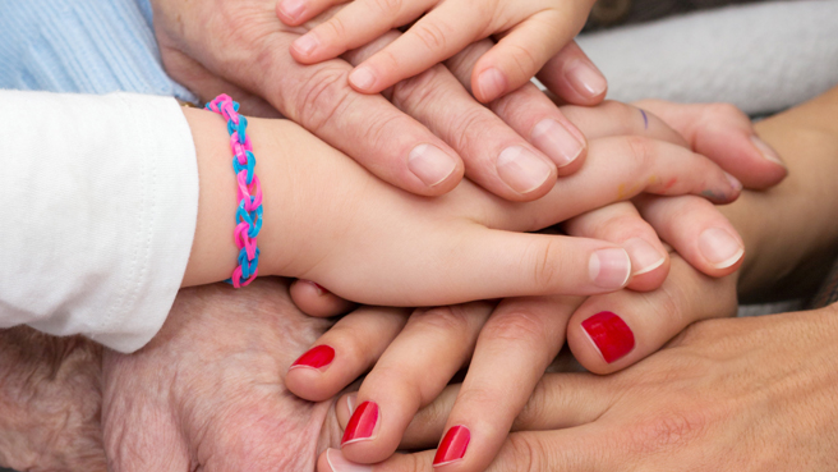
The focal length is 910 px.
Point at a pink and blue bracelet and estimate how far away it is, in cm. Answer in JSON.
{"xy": [245, 193], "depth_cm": 25.4}
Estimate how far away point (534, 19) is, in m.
0.30
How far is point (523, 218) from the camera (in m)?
0.30
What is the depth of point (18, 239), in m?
0.23
